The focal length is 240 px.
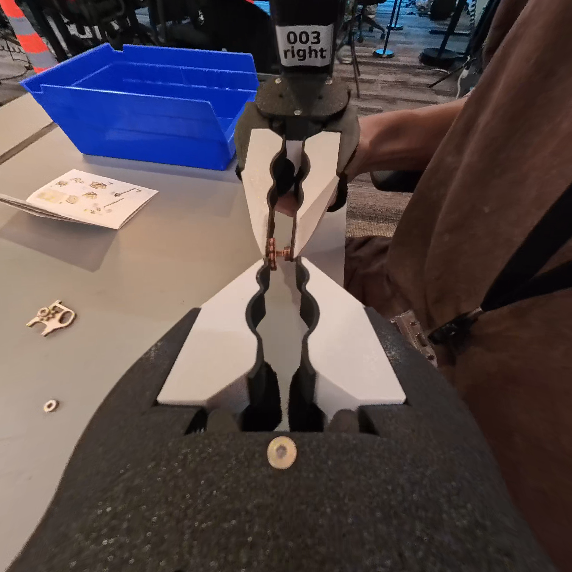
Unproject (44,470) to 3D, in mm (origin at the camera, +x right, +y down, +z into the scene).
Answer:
(-182, 139, 181)

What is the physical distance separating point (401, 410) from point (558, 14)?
0.224 metres

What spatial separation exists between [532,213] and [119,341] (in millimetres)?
341

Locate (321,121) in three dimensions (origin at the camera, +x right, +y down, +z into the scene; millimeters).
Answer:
(27, -124, 180)

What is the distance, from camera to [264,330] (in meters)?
0.246

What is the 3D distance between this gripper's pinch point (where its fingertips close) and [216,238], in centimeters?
19.3

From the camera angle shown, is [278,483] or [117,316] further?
[117,316]

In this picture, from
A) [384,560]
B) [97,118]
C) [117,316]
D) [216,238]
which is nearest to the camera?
[384,560]

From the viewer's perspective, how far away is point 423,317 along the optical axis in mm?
247

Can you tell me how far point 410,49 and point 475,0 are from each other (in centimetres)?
98.7

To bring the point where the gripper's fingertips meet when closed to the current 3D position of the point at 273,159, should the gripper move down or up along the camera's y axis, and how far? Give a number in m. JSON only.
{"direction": "up", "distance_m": 0.075}

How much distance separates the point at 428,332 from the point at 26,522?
348mm

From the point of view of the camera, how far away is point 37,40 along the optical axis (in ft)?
4.010

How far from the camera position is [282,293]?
0.270 meters

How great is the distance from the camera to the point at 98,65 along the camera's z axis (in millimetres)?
432

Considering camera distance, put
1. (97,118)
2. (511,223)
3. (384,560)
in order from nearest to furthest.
1. (384,560)
2. (511,223)
3. (97,118)

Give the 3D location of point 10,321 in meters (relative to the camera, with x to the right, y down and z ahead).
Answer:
(-0.283, 0.037, 0.247)

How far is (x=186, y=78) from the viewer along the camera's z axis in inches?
18.14

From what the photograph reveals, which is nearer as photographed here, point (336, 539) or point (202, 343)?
point (336, 539)

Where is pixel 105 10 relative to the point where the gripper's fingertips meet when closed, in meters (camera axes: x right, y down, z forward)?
(-1.494, -2.267, 1.838)

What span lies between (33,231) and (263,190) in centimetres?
35.5

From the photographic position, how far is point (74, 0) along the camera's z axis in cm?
181.1

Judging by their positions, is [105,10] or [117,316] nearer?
[117,316]

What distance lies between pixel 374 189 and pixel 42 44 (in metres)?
1.927

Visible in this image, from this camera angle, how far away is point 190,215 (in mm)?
339

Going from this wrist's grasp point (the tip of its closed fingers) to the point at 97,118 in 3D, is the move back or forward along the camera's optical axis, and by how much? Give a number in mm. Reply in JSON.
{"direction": "forward", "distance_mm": 203}

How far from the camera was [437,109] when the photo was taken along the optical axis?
264 millimetres
